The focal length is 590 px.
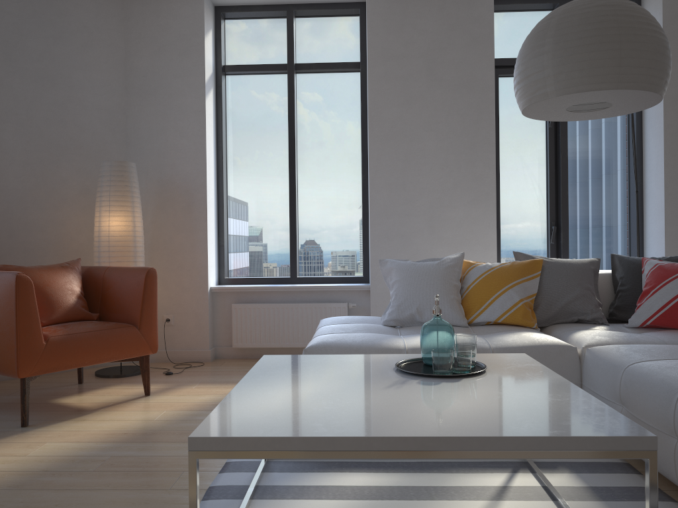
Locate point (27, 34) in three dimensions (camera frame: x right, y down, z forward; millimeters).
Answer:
(-2250, -1585, 4240)

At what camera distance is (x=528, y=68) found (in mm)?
2334

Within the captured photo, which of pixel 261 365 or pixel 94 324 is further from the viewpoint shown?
pixel 94 324

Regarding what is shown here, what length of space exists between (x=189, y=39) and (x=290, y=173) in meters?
1.34

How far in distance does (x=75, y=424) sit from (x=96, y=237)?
5.20 feet

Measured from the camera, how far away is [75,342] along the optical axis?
3.19 m

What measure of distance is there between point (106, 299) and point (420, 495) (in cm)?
249

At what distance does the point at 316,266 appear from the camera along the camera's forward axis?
5151mm

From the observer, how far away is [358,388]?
72.9 inches

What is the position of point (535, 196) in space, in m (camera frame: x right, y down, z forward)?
(1.70, -0.50, 5.08)

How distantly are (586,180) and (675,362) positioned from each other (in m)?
3.09

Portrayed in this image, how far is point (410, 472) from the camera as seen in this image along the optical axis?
228 cm

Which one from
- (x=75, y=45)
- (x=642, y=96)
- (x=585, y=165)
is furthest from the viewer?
(x=585, y=165)

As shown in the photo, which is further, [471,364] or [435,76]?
[435,76]

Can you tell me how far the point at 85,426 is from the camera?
3.00 m

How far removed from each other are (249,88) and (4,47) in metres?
1.87

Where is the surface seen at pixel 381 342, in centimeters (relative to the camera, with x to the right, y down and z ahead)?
(21, 44, 291)

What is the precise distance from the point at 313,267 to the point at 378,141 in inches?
49.1

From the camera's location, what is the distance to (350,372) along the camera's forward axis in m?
2.09

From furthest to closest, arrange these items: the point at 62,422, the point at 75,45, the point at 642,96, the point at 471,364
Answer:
the point at 75,45 → the point at 62,422 → the point at 642,96 → the point at 471,364

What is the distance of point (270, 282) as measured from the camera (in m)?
5.04

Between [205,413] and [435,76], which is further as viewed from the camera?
[435,76]

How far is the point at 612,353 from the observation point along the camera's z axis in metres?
2.57
